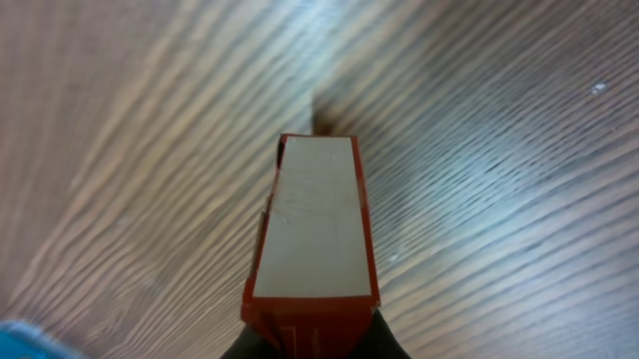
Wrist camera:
camera-to-point at (507, 143) distance:
13.4 centimetres
farther from lens, the point at (42, 82) or the point at (449, 69):
The point at (42, 82)
camera range to the point at (456, 229):
15.9 centimetres
range the point at (546, 153) to the point at (507, 143):
1.6 centimetres
